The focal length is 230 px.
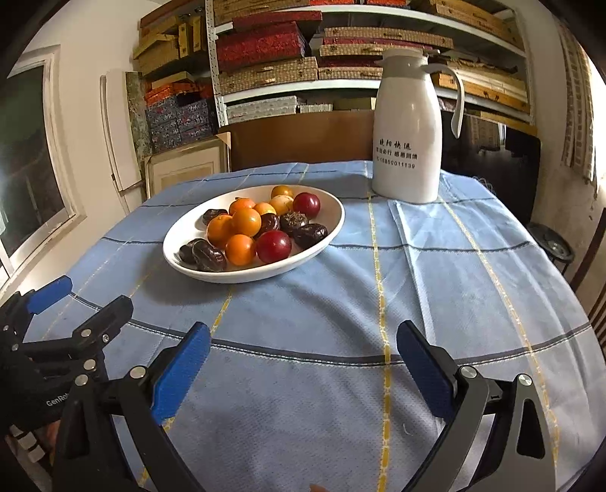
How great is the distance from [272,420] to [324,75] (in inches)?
49.71

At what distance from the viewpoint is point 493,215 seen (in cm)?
31.1

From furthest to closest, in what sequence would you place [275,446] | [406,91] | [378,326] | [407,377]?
[406,91] → [378,326] → [407,377] → [275,446]

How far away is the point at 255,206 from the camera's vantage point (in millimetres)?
326

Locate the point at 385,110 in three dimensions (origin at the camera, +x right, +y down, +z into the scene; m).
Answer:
(0.142, -0.258, 0.332)

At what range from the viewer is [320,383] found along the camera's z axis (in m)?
0.156

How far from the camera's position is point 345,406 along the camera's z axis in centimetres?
13.8

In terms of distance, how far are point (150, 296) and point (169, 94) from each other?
4.972ft

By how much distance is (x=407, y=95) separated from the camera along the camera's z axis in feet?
0.969

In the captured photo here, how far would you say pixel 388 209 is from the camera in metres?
0.369

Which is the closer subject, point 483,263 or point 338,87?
point 483,263

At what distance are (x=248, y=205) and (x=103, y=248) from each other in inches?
14.10

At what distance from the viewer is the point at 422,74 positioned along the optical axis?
266mm

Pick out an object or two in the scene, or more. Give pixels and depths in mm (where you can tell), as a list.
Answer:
- white thermos jug [409,129]: 320 mm
- white plate [333,227]

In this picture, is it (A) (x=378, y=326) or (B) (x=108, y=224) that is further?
(B) (x=108, y=224)

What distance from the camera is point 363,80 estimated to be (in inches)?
34.34

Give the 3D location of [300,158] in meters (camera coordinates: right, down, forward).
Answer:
(-0.019, -0.515, 1.127)

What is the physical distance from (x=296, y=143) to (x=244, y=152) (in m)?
0.287
